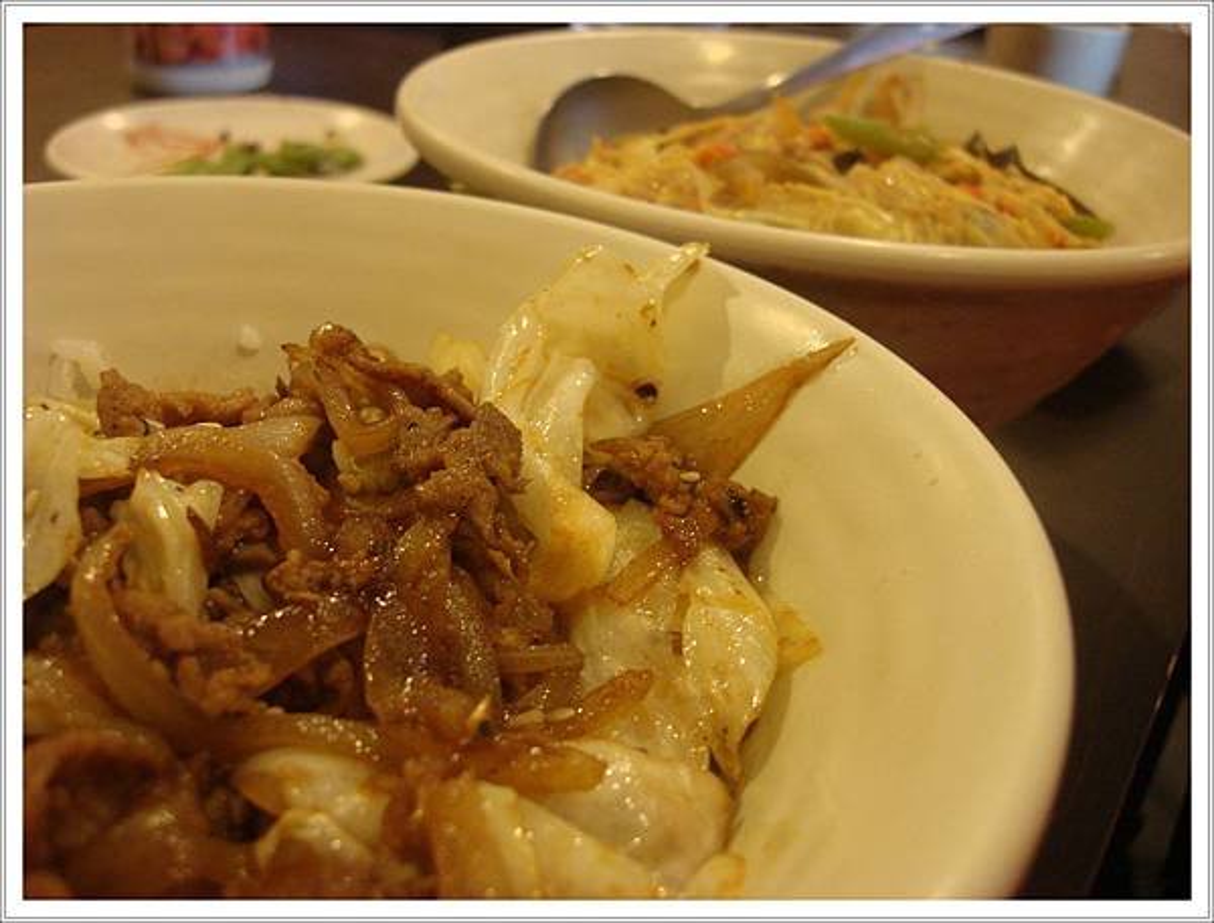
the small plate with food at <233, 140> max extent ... 10.7 centimeters
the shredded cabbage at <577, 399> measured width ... 2.4 centimeters
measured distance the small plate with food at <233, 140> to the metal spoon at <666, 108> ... 15.7 centimeters
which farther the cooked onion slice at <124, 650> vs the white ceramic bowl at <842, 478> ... The white ceramic bowl
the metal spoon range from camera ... 44.2 centimeters
